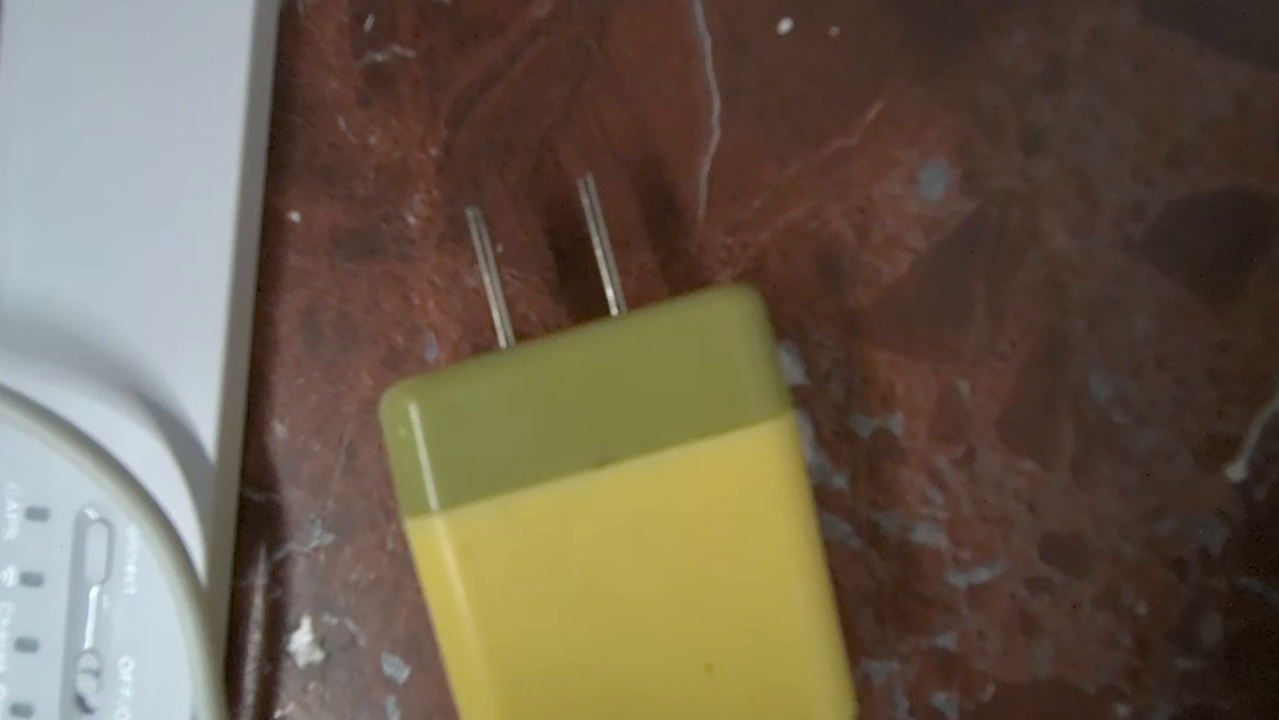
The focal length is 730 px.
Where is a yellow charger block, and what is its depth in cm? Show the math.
Location: (595, 460)
Opposite edges: (430, 613), (814, 508)
Apparent span = √((814 - 430)² + (613 - 508)²) = 398 px
Physical span ≈ 3.9 cm
Distance from the camera = focal length · physical span / apparent span = 730 · 3.9 / 398 = 7.2 cm
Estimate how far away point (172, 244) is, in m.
0.096
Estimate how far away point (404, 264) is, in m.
0.099
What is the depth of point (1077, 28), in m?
0.095
